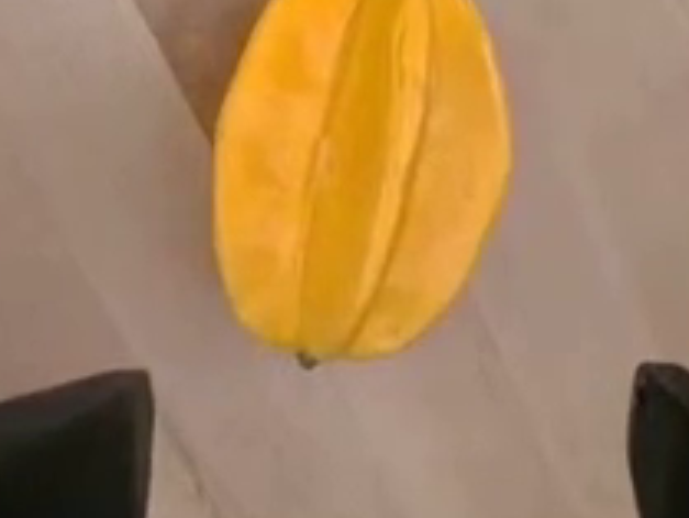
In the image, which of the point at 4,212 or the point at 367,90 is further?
the point at 4,212

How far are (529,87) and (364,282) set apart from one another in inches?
3.88

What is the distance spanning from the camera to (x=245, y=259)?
0.25 m

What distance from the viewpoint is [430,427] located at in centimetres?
32.1

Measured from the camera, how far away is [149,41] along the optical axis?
10.89 inches

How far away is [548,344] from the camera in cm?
32.7

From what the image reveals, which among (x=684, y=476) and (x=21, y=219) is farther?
(x=21, y=219)

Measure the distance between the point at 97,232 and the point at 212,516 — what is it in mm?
89

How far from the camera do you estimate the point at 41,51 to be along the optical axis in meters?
0.27

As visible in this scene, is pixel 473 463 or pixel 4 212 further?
pixel 473 463

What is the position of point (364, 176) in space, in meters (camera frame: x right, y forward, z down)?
(0.004, 0.239, -0.018)

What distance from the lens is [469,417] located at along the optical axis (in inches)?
12.75

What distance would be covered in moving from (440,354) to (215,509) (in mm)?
79

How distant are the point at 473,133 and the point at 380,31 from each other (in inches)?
1.27

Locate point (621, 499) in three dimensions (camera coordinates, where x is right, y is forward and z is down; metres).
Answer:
(0.086, 0.345, 0.076)

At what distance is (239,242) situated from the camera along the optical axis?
0.25 meters

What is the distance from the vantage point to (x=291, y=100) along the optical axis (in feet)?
0.80
